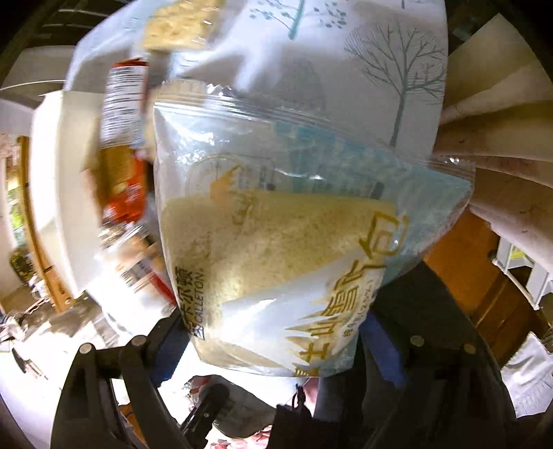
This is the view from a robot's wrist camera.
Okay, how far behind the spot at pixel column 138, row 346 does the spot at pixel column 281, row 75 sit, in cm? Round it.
around 7 cm

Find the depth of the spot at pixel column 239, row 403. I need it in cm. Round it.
around 15 cm

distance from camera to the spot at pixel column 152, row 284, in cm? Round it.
around 20 cm

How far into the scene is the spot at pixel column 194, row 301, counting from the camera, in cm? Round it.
around 8 cm

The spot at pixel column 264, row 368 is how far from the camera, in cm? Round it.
around 10 cm

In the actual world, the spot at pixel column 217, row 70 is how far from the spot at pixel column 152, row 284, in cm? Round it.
around 22 cm

